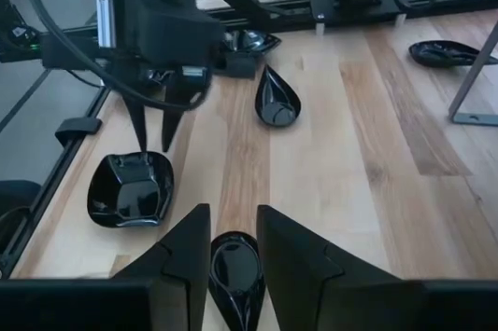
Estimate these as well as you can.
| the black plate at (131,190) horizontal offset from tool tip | 8.6 cm left |
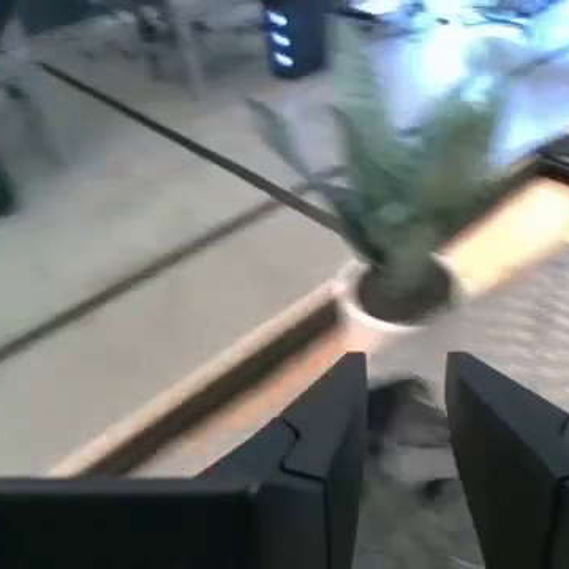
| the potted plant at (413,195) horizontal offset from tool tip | 1.7 cm right |
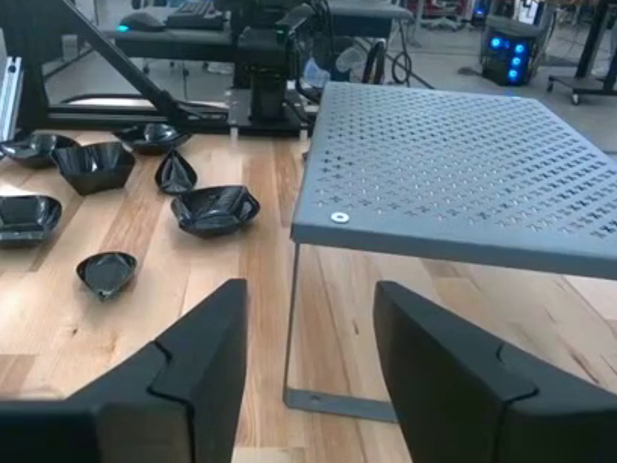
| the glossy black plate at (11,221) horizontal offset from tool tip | 25.1 cm left |
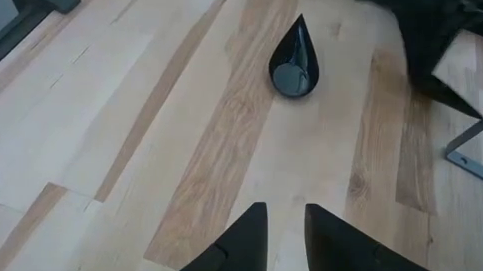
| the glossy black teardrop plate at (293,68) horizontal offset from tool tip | 2.6 cm right |
